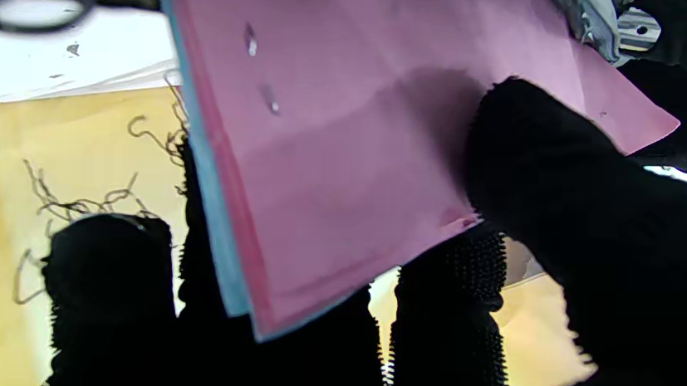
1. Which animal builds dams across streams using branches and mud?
The beaver
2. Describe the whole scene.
Dark, fuzzy-edged fingers with loose threads hold a small stack of thin colored sheets. Beneath them is a pale yellow surface, with a white area at the upper left.
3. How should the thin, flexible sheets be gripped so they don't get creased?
Gently, with a light pinch
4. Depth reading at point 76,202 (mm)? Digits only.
435
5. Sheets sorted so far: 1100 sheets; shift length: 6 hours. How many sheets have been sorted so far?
So far, 1100 sheets have been sorted.
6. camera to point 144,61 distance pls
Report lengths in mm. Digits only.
437
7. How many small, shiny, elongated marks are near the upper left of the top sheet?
Two
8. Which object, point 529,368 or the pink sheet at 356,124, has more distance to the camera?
point 529,368
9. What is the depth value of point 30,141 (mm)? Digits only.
433
